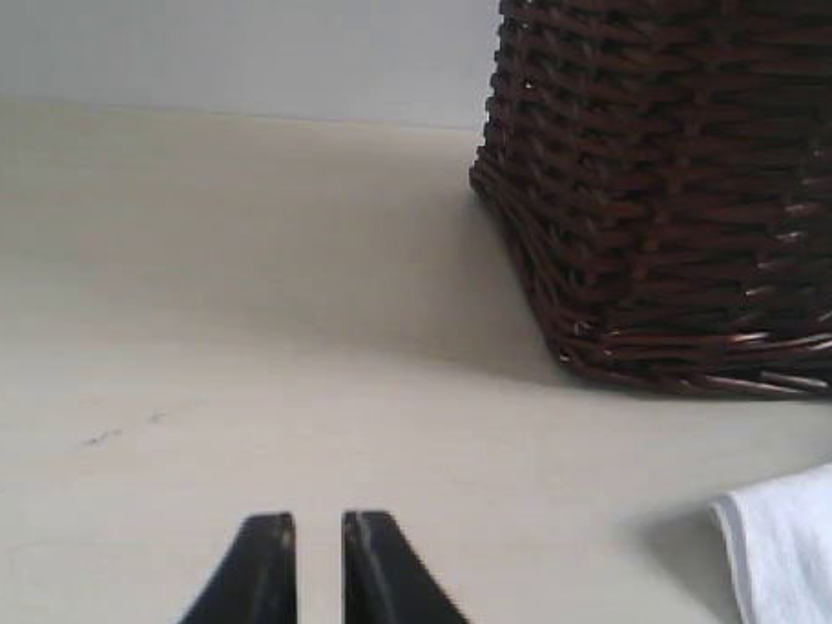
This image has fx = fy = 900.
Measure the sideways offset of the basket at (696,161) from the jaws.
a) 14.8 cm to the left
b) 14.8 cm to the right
b
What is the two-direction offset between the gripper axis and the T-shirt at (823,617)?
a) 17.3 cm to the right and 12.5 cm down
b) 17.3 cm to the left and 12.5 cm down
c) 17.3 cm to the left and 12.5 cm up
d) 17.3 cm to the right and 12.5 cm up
a
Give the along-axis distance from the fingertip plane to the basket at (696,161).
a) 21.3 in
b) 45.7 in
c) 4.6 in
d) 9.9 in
d
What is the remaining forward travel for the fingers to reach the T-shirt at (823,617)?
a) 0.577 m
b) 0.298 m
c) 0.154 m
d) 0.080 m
c
